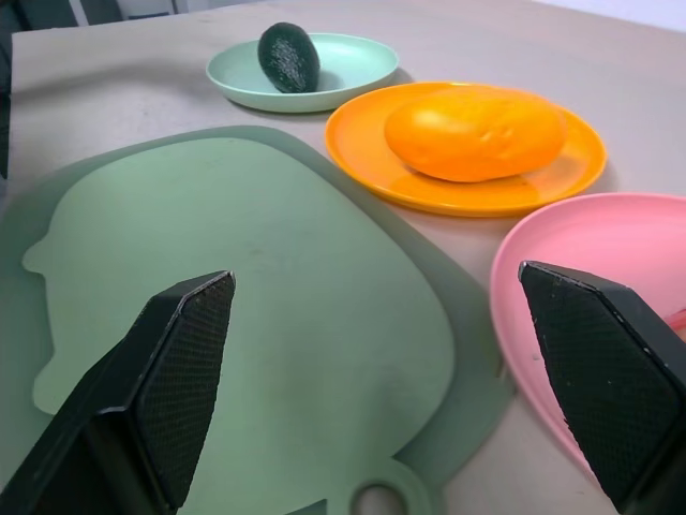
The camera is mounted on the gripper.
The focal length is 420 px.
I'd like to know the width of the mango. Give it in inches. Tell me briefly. About 2.4 in, judging by the image.
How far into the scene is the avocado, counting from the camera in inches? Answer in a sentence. That's 14.5 in.
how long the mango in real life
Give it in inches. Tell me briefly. 4.3 in.
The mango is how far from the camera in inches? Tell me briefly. Looks like 9.6 in.
